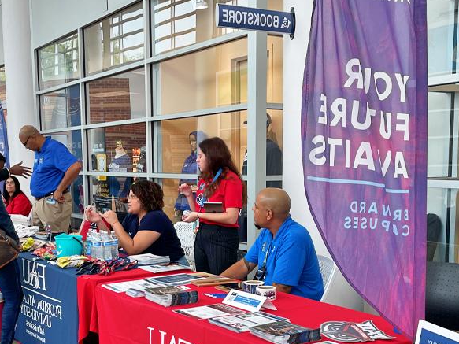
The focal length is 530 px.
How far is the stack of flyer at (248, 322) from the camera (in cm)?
199.5
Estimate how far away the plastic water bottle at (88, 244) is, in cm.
337.7
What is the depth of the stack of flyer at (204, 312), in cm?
214.1
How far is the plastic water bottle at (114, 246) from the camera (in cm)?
330.5
